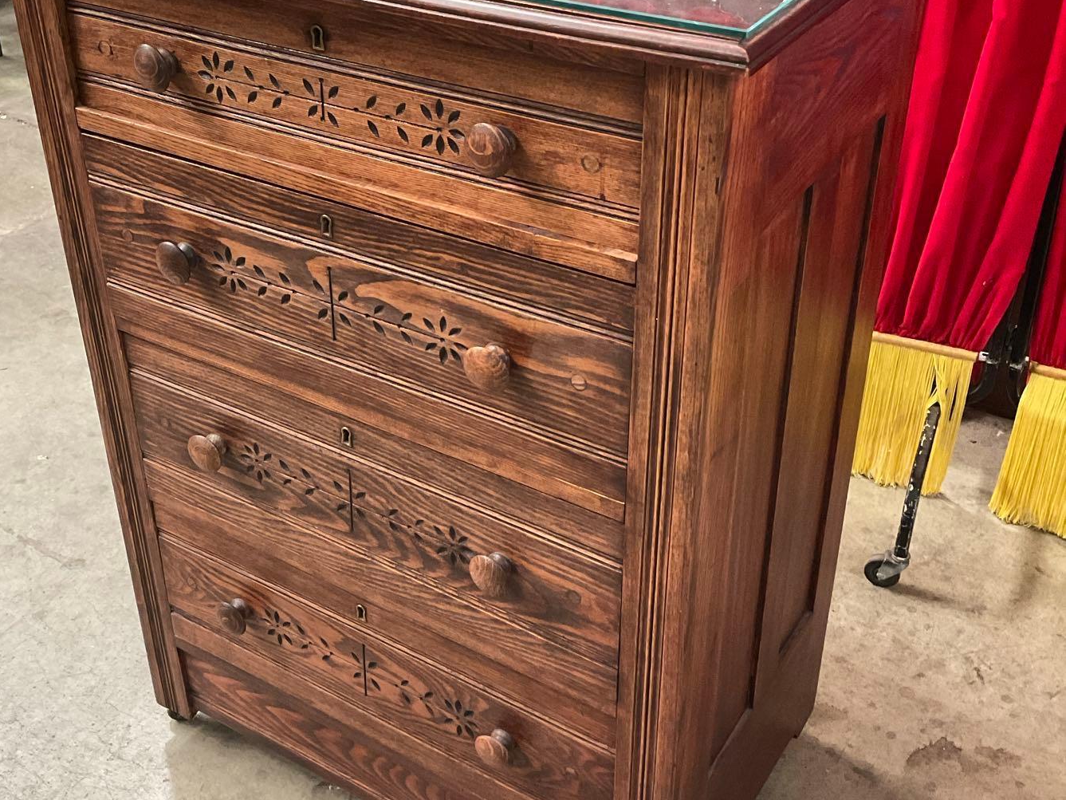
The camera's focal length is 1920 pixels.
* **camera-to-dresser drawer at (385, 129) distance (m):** 1.74
